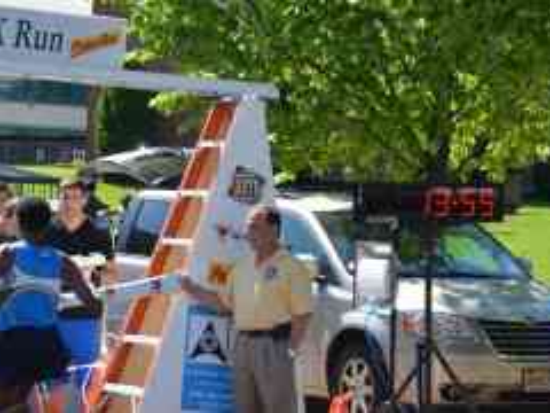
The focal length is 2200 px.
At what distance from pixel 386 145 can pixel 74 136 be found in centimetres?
5645

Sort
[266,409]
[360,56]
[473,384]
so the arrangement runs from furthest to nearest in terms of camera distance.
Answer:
[360,56], [473,384], [266,409]

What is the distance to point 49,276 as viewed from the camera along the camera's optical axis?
36.7ft

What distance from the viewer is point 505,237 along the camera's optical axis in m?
35.9

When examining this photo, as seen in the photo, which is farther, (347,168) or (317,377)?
(347,168)

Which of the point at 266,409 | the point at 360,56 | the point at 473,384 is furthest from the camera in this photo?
the point at 360,56

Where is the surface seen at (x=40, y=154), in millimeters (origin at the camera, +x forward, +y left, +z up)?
(65291, 6972, 1530)

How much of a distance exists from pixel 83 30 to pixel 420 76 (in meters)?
6.85

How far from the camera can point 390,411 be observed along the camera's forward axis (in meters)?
13.8

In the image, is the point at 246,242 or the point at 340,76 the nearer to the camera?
the point at 246,242

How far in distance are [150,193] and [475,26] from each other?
18.0 feet

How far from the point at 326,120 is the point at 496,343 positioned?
4754 mm

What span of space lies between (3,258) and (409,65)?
916 centimetres

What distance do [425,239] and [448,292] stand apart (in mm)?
1194

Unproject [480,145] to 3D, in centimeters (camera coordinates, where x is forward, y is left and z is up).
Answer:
(2123, -198, 59)

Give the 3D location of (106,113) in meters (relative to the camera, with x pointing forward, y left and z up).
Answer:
(61.99, 4.75, 2.62)

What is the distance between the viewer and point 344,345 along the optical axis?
50.5 feet

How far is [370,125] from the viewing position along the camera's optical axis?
64.7 ft

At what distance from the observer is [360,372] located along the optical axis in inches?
596

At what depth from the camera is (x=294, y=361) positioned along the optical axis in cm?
1256

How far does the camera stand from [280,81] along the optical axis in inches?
782

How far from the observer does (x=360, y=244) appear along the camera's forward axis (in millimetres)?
15236
